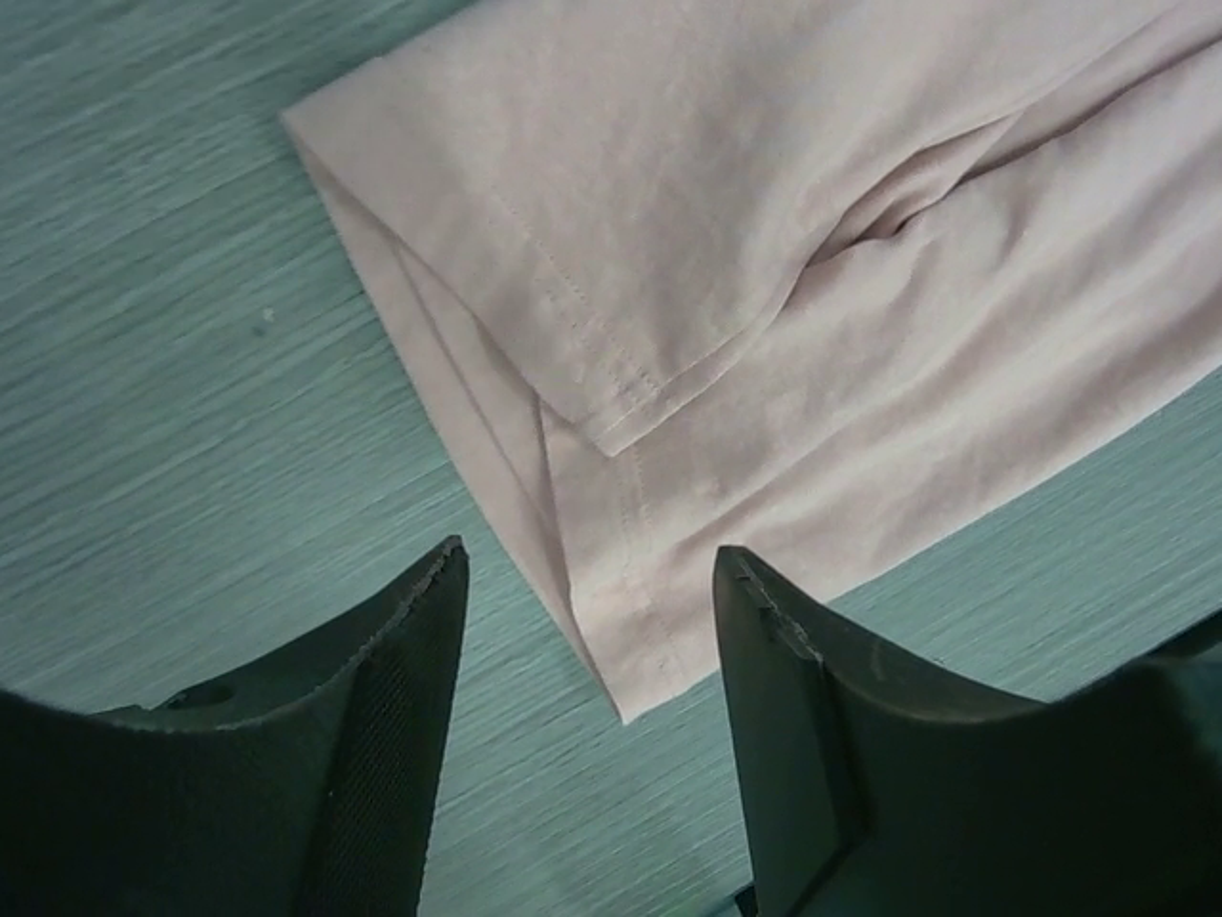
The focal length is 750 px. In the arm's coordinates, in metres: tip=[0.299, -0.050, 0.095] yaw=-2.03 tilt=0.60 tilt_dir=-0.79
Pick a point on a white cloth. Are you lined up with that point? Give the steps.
White cloth: pixel (791, 277)
Going straight down, the gripper lands at: (544, 451)
Error right in the picture ≈ 0.064 m
Error up in the picture ≈ 0.048 m
Picture right, in the arm's axes = (cos(yaw), sin(yaw)) = (cos(-2.03), sin(-2.03)) = (-0.443, -0.896)
Picture up, in the arm's axes = (-sin(yaw), cos(yaw)) = (0.896, -0.443)
Move = error right × picture right + error up × picture up = 0.064 × (-0.443, -0.896) + 0.048 × (0.896, -0.443) = (0.015, -0.079) m
Target = tip + move = (0.299, -0.050) + (0.015, -0.079) = (0.314, -0.129) m
Distance to move = √(0.015² + (-0.079)²) = 0.080 m
Lined up (within 0.02 m)? 0.080 ≥ 0.02, so no
